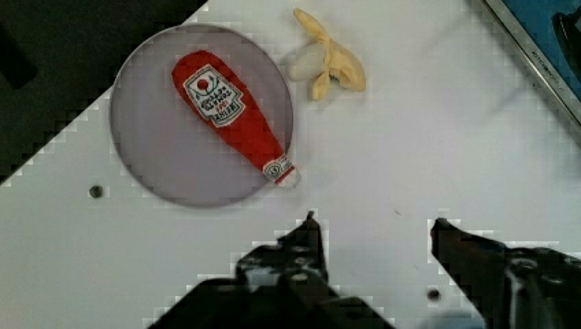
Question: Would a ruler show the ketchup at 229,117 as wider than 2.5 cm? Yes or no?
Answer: yes

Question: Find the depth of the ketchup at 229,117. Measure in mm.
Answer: 532 mm

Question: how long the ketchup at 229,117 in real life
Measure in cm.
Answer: 21.8 cm

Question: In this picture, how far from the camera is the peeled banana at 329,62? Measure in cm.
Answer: 55.5 cm

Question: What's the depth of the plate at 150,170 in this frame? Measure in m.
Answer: 0.565 m

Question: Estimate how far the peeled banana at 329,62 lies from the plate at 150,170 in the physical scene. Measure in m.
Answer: 0.278 m

